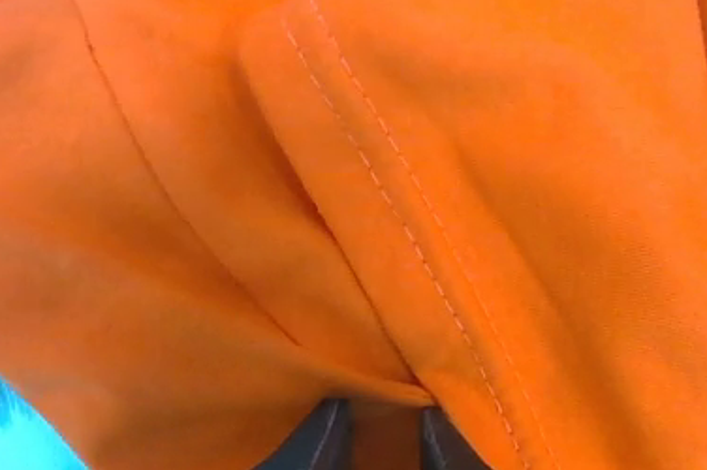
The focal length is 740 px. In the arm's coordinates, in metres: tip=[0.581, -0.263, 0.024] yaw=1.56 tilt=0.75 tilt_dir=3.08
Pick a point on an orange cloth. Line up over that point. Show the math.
Orange cloth: at (612, 164)
Going straight down, the gripper lands at: (378, 419)
Offset right in the picture ≈ 0.043 m
Offset up in the picture ≈ 0.049 m
Picture right, in the arm's axes = (cos(yaw), sin(yaw)) = (cos(1.56), sin(1.56)) = (0.011, 1.000)
Picture up, in the arm's axes = (-sin(yaw), cos(yaw)) = (-1.000, 0.011)
Move = offset right * picture right + offset up * picture up = 0.043 * (0.011, 1.000) + 0.049 * (-1.000, 0.011) = (-0.049, 0.044) m
Goal = tip + move = (0.581, -0.263) + (-0.049, 0.044) = (0.532, -0.219) m
Distance to move = sqrt((-0.049)^2 + 0.044^2) = 0.066 m
Lined up before moving (within 0.02 m)? 0.066 >= 0.02, so no
